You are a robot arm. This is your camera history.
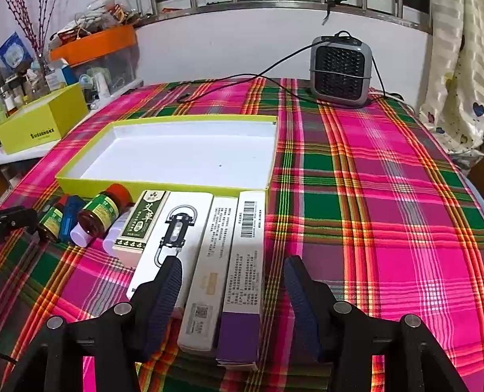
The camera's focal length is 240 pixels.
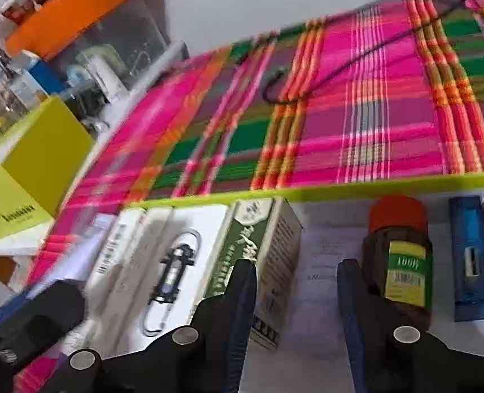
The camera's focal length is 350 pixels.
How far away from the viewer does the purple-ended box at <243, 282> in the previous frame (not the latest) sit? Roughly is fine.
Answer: 15 centimetres
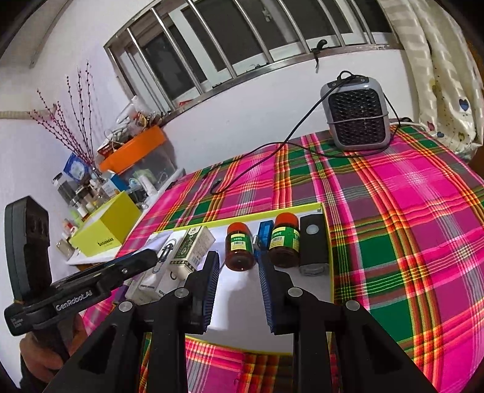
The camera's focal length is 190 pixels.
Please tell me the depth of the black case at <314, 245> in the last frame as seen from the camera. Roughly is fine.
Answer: 17 centimetres
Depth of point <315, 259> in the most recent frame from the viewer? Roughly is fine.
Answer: 15 centimetres
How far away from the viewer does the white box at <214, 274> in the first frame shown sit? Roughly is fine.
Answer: 16 centimetres
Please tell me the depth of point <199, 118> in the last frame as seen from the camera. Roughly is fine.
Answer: 68 centimetres
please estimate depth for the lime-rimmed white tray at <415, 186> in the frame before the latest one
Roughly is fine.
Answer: 14 centimetres
